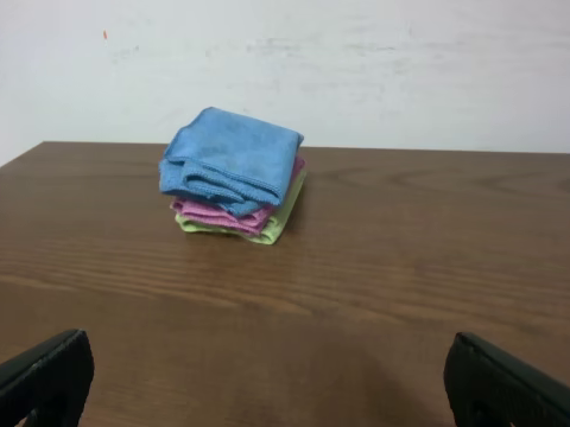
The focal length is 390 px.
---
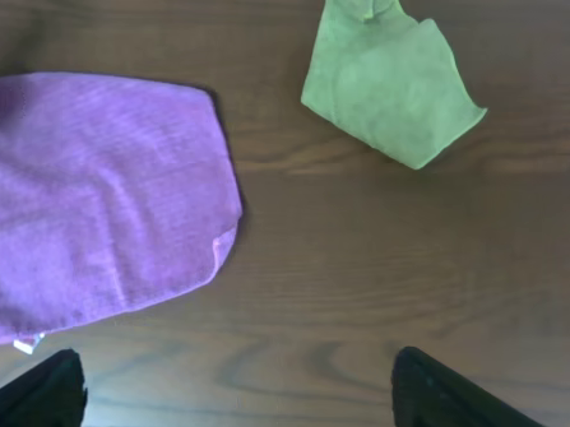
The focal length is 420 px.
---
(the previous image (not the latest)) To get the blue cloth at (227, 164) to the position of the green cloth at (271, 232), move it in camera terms 43 mm to the right, 67 mm down and 25 mm forward.
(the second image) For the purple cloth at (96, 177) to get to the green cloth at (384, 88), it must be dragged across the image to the right.
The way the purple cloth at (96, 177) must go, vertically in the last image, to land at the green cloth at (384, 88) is up.
